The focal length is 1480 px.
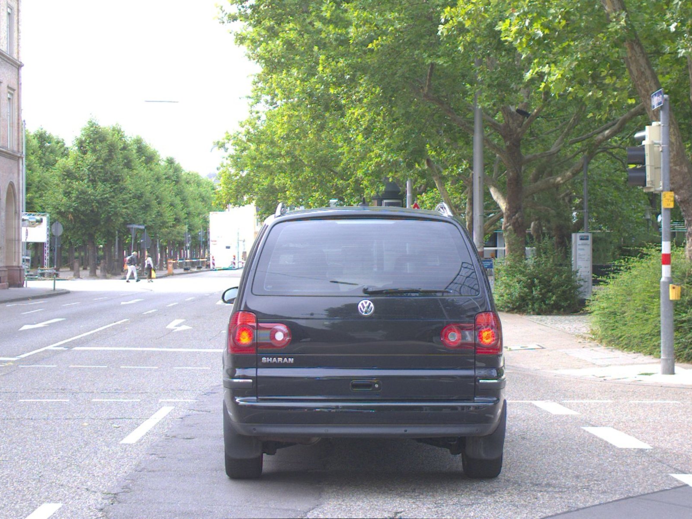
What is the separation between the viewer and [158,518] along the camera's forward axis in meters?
8.19

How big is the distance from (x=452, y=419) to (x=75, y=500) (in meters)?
2.33

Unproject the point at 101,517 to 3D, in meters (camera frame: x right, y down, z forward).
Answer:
(-1.38, 1.45, 8.37)

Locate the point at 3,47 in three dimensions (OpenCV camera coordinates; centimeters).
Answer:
(-1417, -871, 6118)

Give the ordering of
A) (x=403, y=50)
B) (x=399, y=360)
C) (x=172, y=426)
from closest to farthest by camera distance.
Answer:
(x=399, y=360), (x=172, y=426), (x=403, y=50)

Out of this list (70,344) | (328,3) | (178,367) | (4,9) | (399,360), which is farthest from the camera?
(4,9)

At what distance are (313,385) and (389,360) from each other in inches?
18.0

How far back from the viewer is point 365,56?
38350 mm

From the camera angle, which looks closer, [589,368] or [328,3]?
[589,368]

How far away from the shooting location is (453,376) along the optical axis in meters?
8.39

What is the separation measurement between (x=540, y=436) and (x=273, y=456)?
366 cm

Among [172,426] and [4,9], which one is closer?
[172,426]

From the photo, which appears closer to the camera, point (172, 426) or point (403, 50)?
point (172, 426)

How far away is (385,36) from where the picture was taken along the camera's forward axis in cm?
3627

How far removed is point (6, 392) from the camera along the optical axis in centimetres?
1614

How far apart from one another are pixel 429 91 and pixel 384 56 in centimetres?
708

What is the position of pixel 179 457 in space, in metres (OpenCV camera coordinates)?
(-1.21, 1.43, 10.80)

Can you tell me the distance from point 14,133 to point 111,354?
1696 inches

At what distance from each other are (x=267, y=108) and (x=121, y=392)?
60.1m

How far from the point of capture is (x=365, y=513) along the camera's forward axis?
27.4ft

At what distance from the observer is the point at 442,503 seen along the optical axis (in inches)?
343

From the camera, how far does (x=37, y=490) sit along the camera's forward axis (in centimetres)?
923

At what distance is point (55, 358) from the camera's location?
21.4 metres
